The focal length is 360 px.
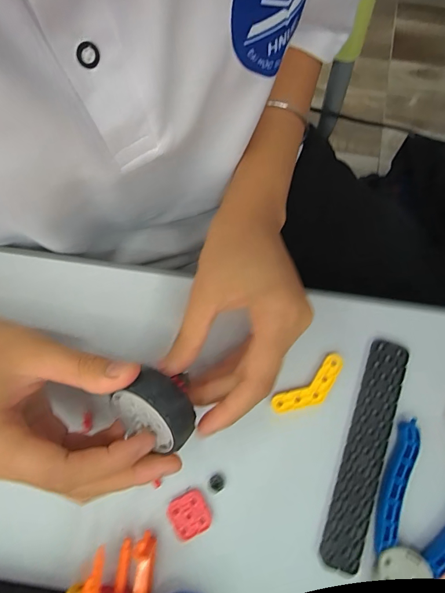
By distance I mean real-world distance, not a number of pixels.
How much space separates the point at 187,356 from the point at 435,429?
17.8 cm

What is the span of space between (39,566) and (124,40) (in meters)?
0.32

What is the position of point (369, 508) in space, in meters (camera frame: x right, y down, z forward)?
(0.097, 0.139, 0.238)

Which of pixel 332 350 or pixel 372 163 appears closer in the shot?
pixel 332 350

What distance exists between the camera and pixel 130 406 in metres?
0.20

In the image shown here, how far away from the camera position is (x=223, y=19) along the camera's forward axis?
176mm

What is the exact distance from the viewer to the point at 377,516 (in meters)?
0.23

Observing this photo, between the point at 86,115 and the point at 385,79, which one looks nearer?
the point at 86,115

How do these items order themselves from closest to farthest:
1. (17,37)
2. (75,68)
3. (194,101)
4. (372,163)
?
(17,37) → (75,68) → (194,101) → (372,163)

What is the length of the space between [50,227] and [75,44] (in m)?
0.12

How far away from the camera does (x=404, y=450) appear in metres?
0.24

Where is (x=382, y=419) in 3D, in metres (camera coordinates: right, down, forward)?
(0.109, 0.084, 0.248)

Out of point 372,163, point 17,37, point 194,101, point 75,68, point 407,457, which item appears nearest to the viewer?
point 17,37

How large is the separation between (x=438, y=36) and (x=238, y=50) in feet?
4.20

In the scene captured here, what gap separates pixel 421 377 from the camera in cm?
25.0

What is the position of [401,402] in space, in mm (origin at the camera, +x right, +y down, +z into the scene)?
(123, 73, 250)

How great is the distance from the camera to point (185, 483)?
0.25 meters

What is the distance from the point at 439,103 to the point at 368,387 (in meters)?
1.10

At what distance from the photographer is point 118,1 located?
6.10 inches

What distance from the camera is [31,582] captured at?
0.24 meters

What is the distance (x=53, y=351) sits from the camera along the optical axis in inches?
7.77

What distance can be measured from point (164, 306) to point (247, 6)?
0.18 m
